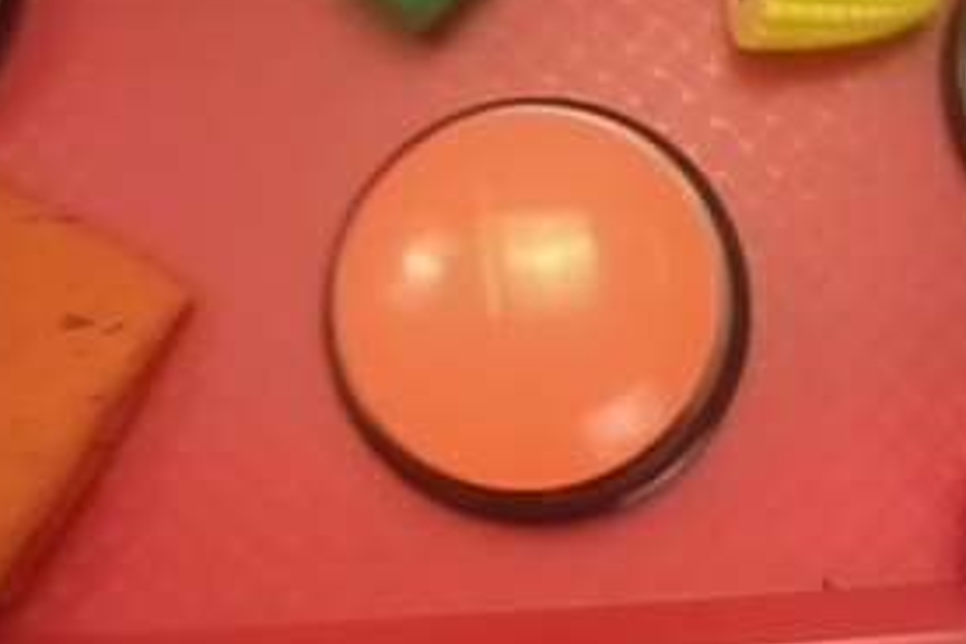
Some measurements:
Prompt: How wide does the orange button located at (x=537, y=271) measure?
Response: 7.8 cm

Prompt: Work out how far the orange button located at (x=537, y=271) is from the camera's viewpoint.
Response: 21.4 cm

